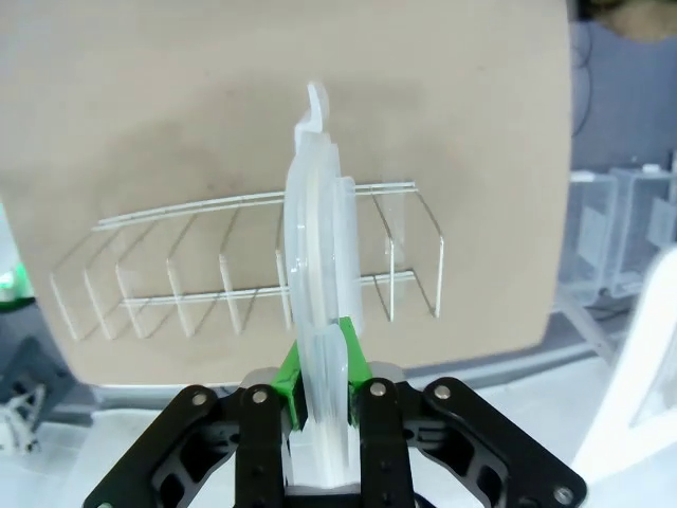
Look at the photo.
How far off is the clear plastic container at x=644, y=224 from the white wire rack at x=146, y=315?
about 180.5 cm
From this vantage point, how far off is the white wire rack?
about 37.1 cm
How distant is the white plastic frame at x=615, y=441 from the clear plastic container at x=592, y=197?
about 98.2 cm
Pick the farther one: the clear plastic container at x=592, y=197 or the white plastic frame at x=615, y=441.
the clear plastic container
